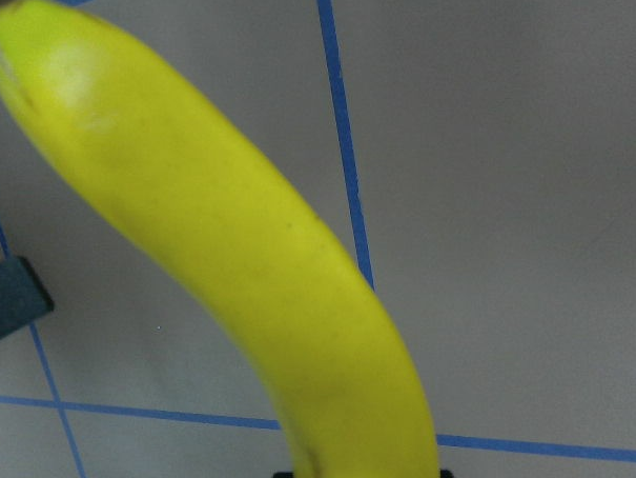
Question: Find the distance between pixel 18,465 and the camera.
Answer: around 25.3 in

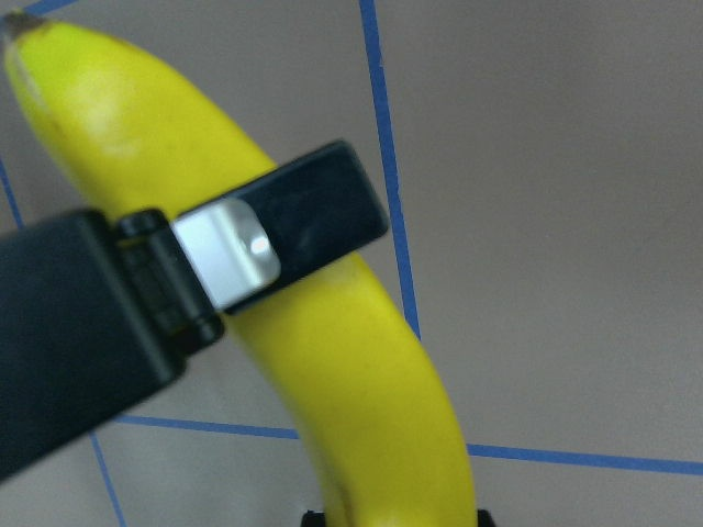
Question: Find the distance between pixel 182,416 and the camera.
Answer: around 20.2 in

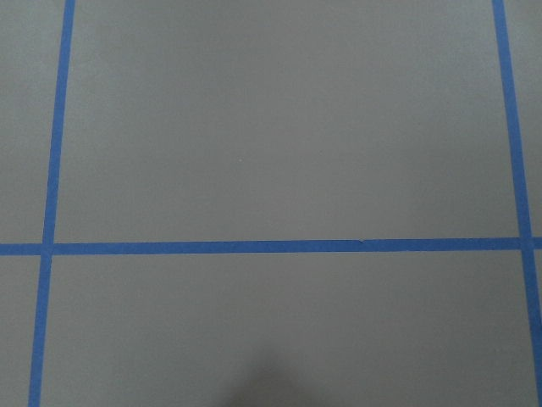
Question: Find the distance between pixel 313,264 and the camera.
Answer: around 12.9 in

